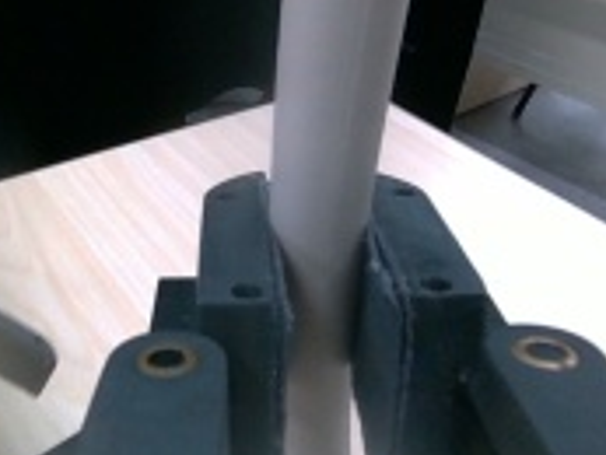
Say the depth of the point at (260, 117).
I'd say 25.5 in.

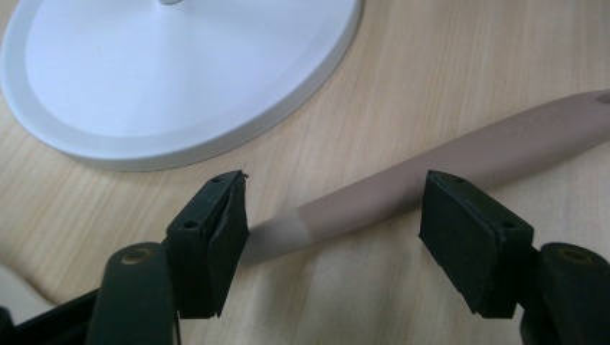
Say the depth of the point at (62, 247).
I'd say 5.3 in.

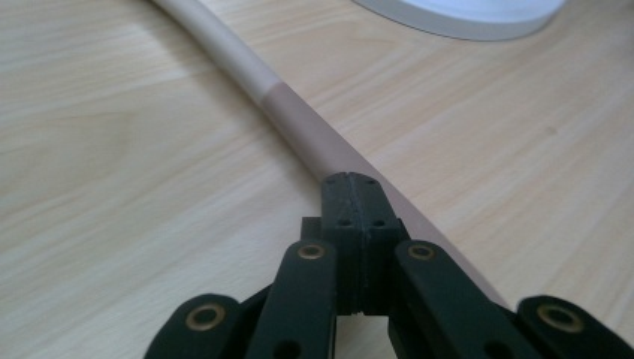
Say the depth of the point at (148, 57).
I'd say 5.4 in.

